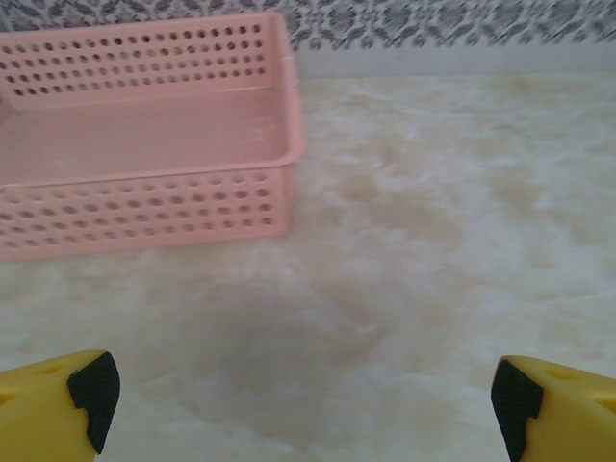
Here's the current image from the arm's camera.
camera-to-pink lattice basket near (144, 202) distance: 255 millimeters
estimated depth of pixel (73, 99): 429 millimeters
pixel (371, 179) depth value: 342 millimeters
